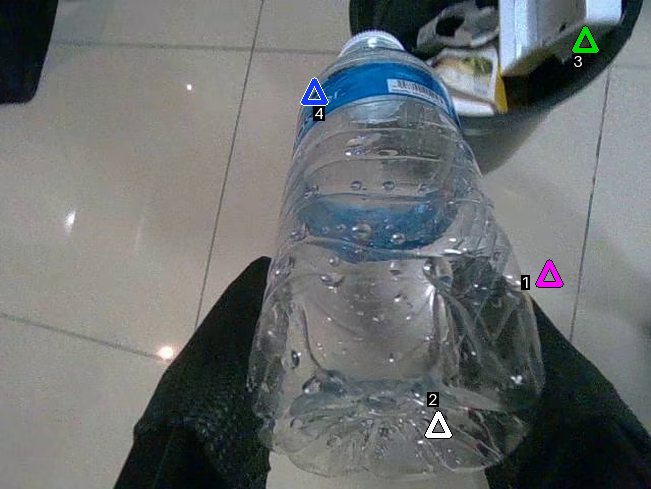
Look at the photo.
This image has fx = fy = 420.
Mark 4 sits 14 cm from the camera.
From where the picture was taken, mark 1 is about 58 cm away.
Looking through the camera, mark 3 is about 37 cm away.
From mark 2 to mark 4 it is 11 cm.
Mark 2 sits 7 cm from the camera.
